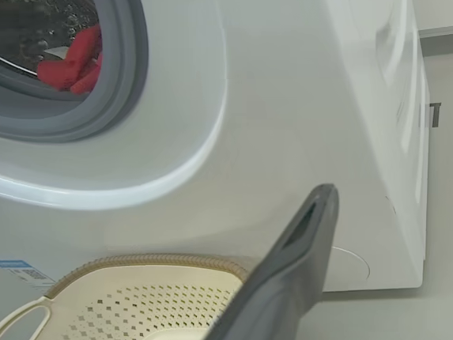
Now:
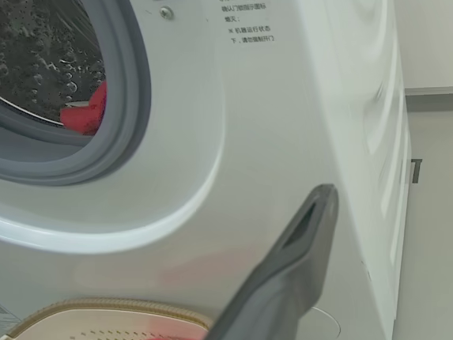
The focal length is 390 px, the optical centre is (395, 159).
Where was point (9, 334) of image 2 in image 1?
[47, 295]
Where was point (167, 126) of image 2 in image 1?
[167, 63]
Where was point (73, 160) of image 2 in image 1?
[80, 111]
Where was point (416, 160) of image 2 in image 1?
[434, 104]
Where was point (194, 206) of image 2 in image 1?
[207, 150]
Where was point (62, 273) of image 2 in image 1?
[89, 232]
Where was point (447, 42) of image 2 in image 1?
out of view
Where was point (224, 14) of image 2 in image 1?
out of view
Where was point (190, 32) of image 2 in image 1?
out of view
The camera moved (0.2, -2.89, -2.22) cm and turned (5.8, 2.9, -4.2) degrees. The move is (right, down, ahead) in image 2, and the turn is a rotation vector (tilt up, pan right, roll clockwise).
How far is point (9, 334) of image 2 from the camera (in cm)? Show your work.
In image 1: (47, 295)
Lens distortion: too large to triangulate
Depth ≈ 40.2 cm
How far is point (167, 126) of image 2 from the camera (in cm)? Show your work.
In image 1: (167, 63)
Lens distortion: small
Without the rotation = (167, 63) rotated by (-5.8, -2.9, 4.2) degrees = (151, 85)
Disparity in y = 85 - 126 = -41 px
Pixels from centre = 85 - 159 = -74 px
Depth = (focal length × move down - pixels from centre × move ahead) / disparity = (390 × (-2.89) - (-74) × (-2.22)) / (-41) = (-1127.1 - 164.28) / (-41) = -1291.38 / (-41) = 31.5 cm
